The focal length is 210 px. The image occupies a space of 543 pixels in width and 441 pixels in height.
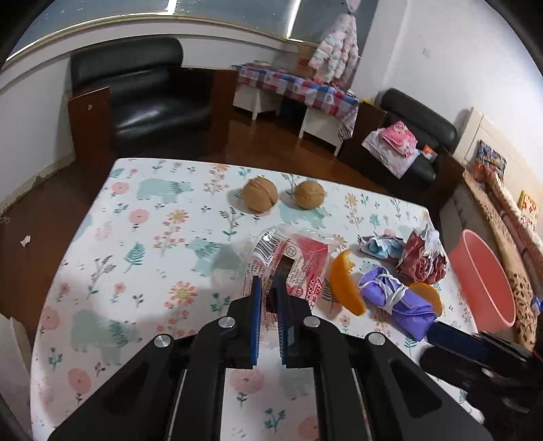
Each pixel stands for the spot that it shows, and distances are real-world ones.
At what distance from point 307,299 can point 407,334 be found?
0.426 feet

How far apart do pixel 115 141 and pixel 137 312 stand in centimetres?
83.4

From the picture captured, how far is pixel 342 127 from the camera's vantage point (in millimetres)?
1377

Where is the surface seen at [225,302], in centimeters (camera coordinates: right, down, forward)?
(-3.4, 5.5, 15.3)

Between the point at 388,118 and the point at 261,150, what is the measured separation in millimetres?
1118

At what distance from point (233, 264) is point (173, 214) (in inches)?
3.26

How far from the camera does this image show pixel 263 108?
185.7cm

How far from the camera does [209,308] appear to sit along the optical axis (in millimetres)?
146

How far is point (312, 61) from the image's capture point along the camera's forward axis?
1312 mm

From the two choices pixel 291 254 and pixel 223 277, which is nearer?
pixel 291 254

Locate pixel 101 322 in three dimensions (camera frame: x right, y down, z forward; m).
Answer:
(-0.128, 0.070, 0.110)

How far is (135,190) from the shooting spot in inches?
8.07

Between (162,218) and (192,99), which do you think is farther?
(192,99)

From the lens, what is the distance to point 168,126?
799mm

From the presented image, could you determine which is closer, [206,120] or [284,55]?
[206,120]

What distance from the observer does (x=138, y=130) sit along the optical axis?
689 millimetres

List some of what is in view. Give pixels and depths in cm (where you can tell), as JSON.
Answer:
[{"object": "crumpled red wrapper", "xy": [423, 257], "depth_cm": 19.6}, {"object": "floral table", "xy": [136, 237], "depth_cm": 16.9}, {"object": "checked cloth", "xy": [295, 88], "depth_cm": 141.3}, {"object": "black armchair", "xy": [145, 94], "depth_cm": 89.6}, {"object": "blue crumpled wrapper", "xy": [380, 245], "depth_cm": 20.2}, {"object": "pink bin", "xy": [482, 278]}]

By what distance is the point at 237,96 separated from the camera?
5.869 ft
